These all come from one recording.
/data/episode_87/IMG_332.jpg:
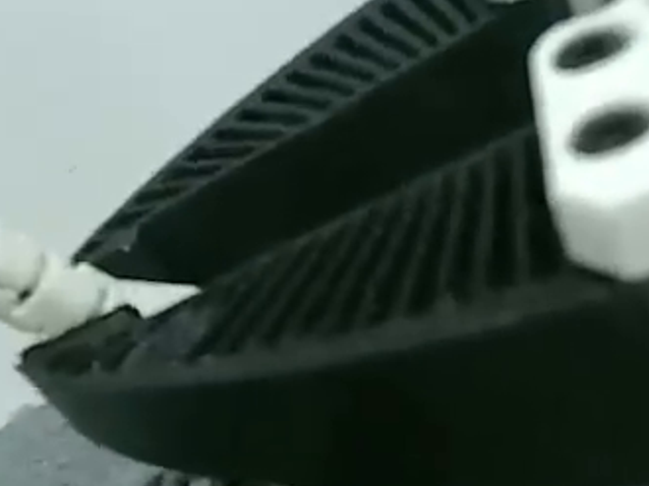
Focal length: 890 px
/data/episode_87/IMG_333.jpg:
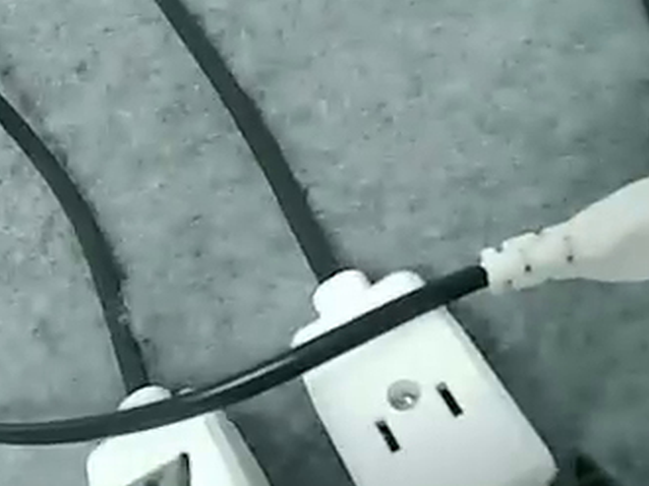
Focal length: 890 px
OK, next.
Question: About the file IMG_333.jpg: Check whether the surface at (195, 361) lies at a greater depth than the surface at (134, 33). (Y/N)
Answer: N.

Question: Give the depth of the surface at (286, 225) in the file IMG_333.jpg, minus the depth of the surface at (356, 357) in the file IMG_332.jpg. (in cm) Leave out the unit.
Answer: 13.4

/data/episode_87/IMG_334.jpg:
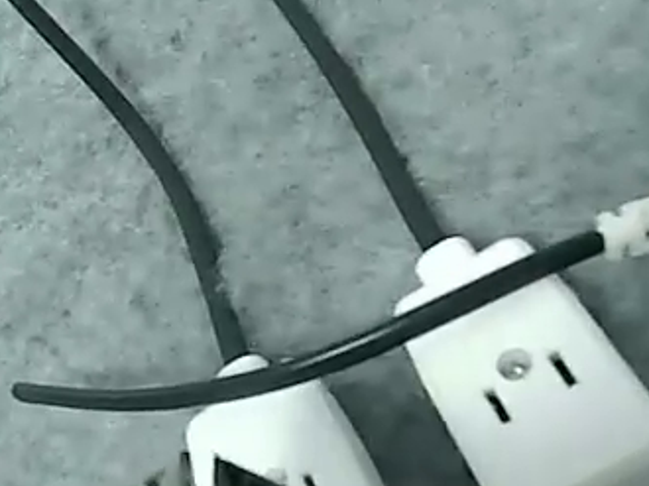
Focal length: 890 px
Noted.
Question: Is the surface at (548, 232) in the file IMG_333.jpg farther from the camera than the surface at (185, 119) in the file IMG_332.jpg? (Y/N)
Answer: N.

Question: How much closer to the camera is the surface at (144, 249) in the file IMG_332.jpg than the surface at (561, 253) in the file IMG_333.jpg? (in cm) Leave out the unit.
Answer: 4.1

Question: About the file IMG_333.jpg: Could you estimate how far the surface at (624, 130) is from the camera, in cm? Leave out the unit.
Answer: 18.6

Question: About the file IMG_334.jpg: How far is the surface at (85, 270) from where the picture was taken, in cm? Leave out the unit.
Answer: 22.0

